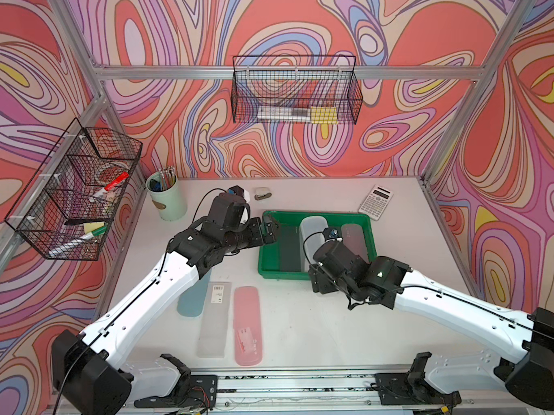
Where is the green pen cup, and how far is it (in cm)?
(165, 192), 98.5 cm
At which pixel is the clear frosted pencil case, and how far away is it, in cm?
(213, 334), 84.3 cm
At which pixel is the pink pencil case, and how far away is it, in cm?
(247, 300), 90.6 cm
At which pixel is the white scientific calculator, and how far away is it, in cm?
(374, 206), 111.9 cm
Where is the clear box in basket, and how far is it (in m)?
(277, 114), 0.833 m
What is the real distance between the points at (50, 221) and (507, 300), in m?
1.23
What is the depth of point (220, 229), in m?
0.56
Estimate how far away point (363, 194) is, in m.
1.17
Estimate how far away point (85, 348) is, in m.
0.44
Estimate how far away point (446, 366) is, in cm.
59.9
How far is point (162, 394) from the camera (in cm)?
61.3
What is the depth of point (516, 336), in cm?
42.0
